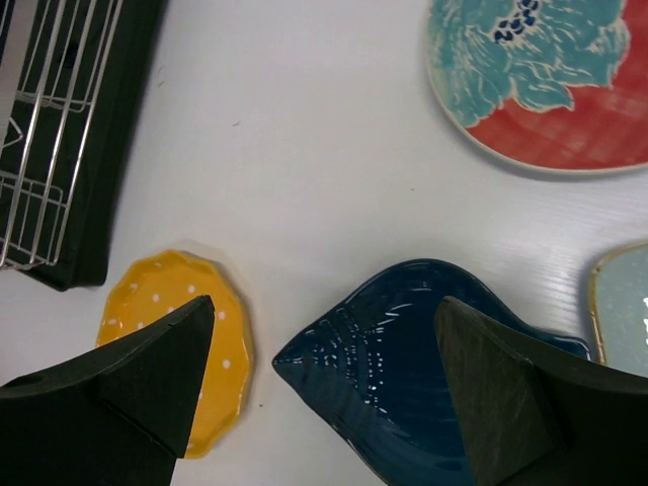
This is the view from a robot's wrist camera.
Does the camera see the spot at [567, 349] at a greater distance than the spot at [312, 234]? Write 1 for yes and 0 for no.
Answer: 0
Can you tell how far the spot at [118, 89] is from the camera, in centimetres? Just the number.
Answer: 41.5
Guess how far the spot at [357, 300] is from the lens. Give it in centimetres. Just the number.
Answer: 29.3
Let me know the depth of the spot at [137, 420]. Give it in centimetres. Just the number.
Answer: 8.9
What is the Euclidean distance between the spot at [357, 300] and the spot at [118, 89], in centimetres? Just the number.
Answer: 34.1
